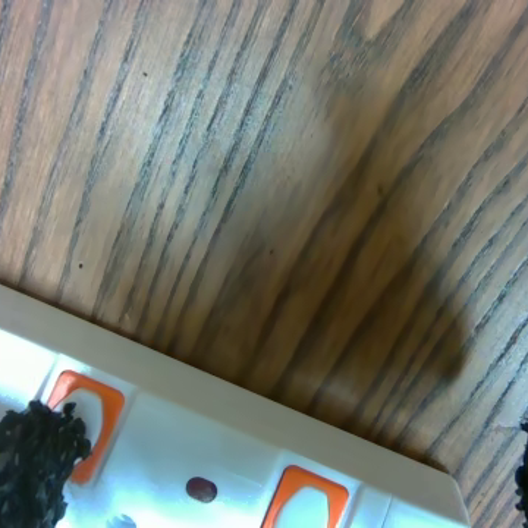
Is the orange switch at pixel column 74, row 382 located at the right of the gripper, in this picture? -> No
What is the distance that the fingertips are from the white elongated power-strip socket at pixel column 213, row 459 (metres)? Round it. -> 0.02m away.
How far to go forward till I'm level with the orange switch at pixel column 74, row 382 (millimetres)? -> About 12mm.
